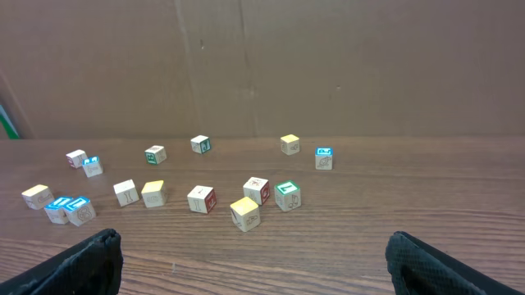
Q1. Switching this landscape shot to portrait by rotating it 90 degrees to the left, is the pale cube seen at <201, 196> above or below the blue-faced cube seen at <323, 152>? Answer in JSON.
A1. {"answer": "below"}

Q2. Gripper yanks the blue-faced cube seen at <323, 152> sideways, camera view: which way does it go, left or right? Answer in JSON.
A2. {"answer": "left"}

